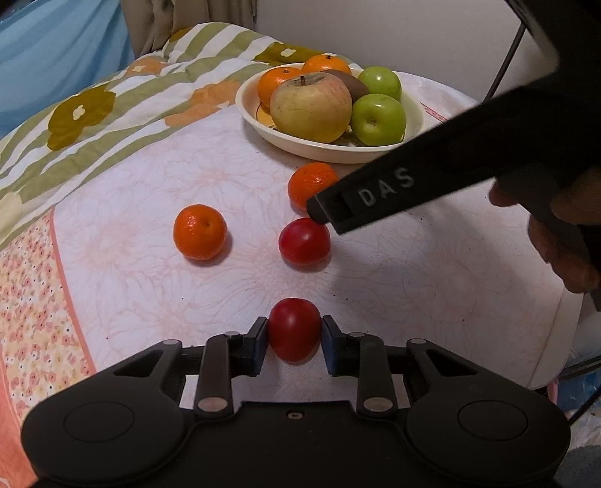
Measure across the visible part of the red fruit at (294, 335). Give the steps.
Physical span ≈ 3.6 cm
Opposite edges: (294, 297), (294, 363)
Span in pixels = 363 − 297 = 66 px
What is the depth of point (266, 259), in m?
0.192
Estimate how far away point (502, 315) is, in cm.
17.4
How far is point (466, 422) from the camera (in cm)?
4.9
